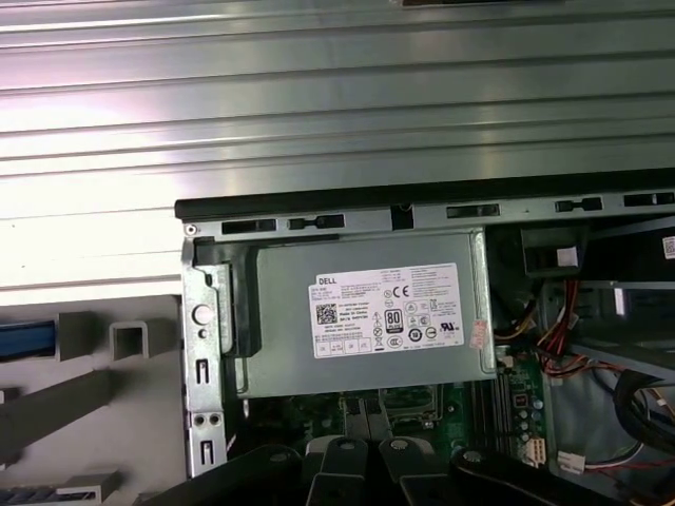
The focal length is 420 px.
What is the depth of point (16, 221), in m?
0.372
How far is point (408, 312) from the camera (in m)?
0.214
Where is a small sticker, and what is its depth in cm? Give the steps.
Location: (406, 308)
Opposite edges: (311, 317), (460, 304)
Span in pixels = sqrt((460 - 311)**2 + (317 - 304)**2) = 150 px
Real span ~ 7.7 cm
Distance from the camera = focal length * real span / span in pixels = 420 * 7.7 / 150 = 21.6 cm
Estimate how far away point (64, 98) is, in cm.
37.9
